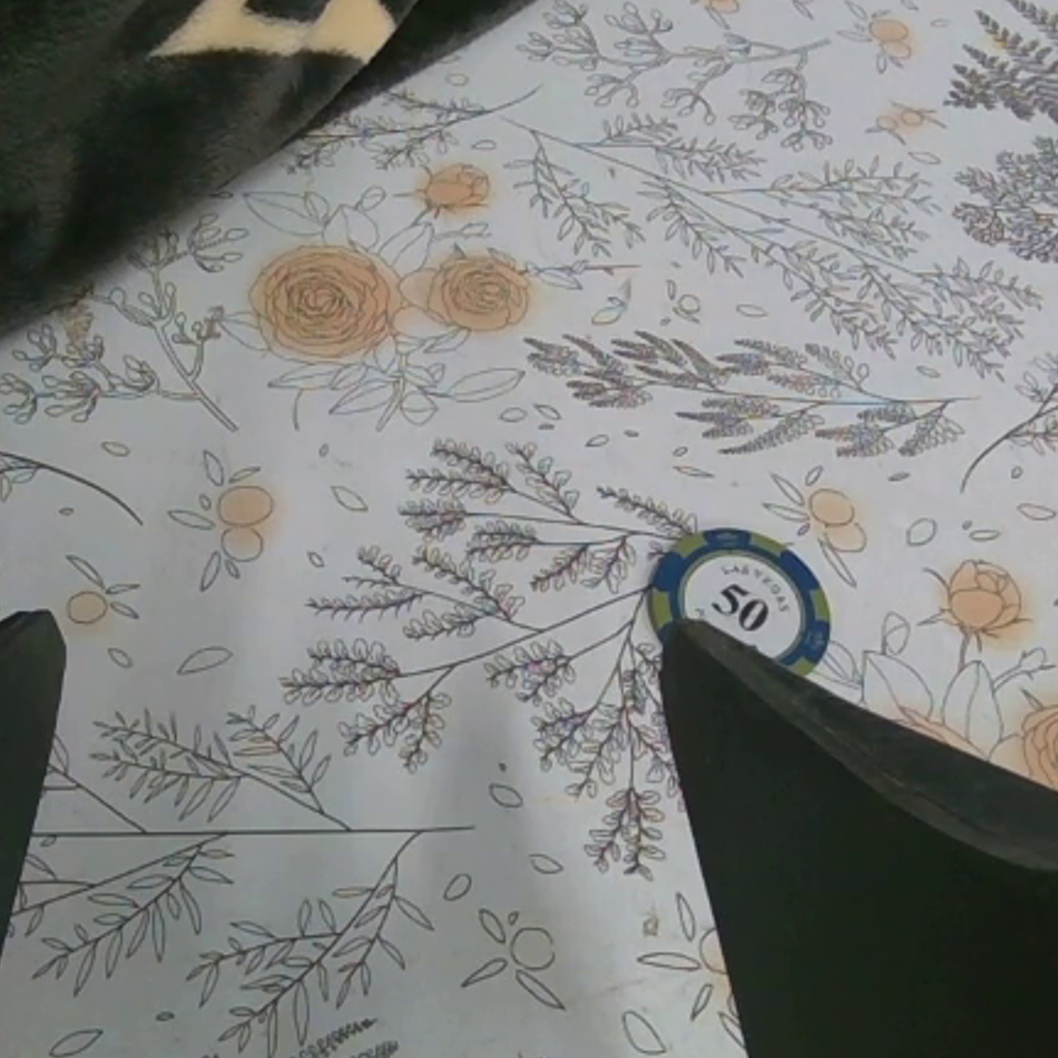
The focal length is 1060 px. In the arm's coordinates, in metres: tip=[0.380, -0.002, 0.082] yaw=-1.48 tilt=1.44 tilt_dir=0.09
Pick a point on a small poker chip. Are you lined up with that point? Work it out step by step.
Small poker chip: pixel (735, 583)
Going straight down, the gripper lands at: (357, 801)
Offset right in the picture ≈ 0.084 m
Offset up in the picture ≈ 0.050 m
Picture right, in the arm's axes = (cos(yaw), sin(yaw)) = (cos(-1.48), sin(-1.48)) = (0.091, -0.996)
Picture up, in the arm's axes = (-sin(yaw), cos(yaw)) = (0.996, 0.091)
Move = offset right · picture right + offset up · picture up = 0.084 · (0.091, -0.996) + 0.050 · (0.996, 0.091) = (0.057, -0.079) m
Target = tip + move = (0.380, -0.002) + (0.057, -0.079) = (0.437, -0.081) m
Length of the move = √(0.057² + (-0.079)²) = 0.097 m
Lined up (within 0.02 m)? 0.097 ≥ 0.02, so no
